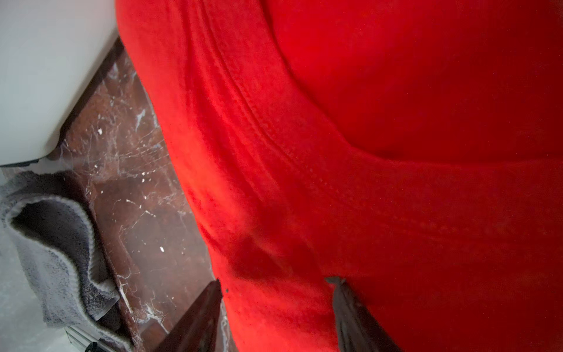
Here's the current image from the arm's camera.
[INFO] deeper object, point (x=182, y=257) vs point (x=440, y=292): point (x=182, y=257)
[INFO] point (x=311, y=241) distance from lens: 0.084m
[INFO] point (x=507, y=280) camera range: 0.060m
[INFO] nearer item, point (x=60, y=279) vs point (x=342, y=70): point (x=342, y=70)
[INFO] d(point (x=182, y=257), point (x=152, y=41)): 0.142m
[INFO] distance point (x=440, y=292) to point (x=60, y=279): 0.389m
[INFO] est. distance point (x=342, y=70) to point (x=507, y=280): 0.081m
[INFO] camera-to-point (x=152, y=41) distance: 0.095m
